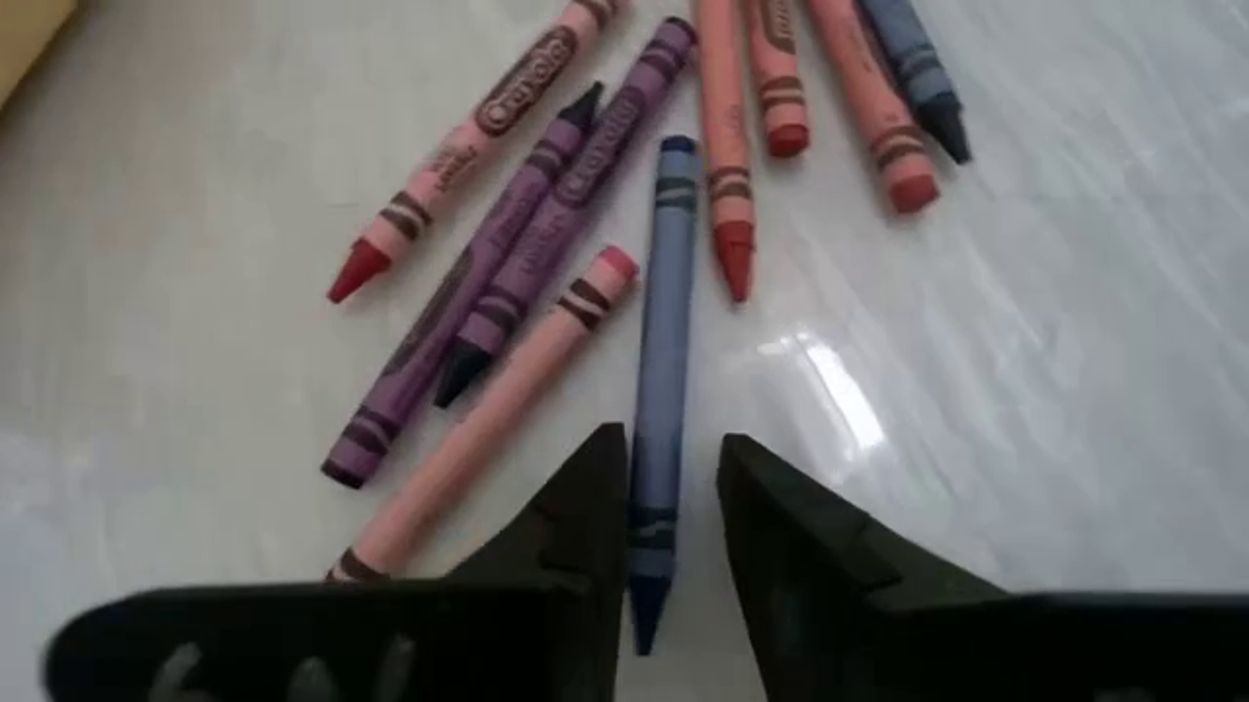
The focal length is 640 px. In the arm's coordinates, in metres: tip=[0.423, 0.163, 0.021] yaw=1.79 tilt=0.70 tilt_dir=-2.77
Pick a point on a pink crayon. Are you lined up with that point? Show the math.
Pink crayon: pixel (488, 422)
Where the gripper would land if it went straight down: (690, 461)
Gap right in the image ≈ -0.034 m
Gap up in the image ≈ 0.007 m
Image right, in the arm's axes = (cos(yaw), sin(yaw)) = (cos(1.79), sin(1.79)) = (-0.217, 0.976)
Image up, in the arm's axes = (-sin(yaw), cos(yaw)) = (-0.976, -0.217)
Move = gap right * image right + gap up * image up = -0.034 * (-0.217, 0.976) + 0.007 * (-0.976, -0.217) = (0.001, -0.035) m
Goal = tip + move = (0.423, 0.163) + (0.001, -0.035) = (0.424, 0.128) m
Length of the move = sqrt(0.001^2 + (-0.035)^2) = 0.035 m
Lined up (within 0.02 m)? 0.035 >= 0.02, so no
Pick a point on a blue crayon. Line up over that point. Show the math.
Blue crayon: pixel (664, 371)
Where the gripper would land if it went straight down: (690, 461)
Gap right in the image ≈ -0.004 m
Gap up in the image ≈ 0.015 m
Image right, in the arm's axes = (cos(yaw), sin(yaw)) = (cos(1.79), sin(1.79)) = (-0.217, 0.976)
Image up, in the arm's axes = (-sin(yaw), cos(yaw)) = (-0.976, -0.217)
Move = gap right * image right + gap up * image up = -0.004 * (-0.217, 0.976) + 0.015 * (-0.976, -0.217) = (-0.014, -0.007) m
Goal = tip + move = (0.423, 0.163) + (-0.014, -0.007) = (0.409, 0.156) m
Length of the move = sqrt((-0.014)^2 + (-0.007)^2) = 0.016 m
Lined up to begin with (within 0.02 m)? 0.016 < 0.02, so yes
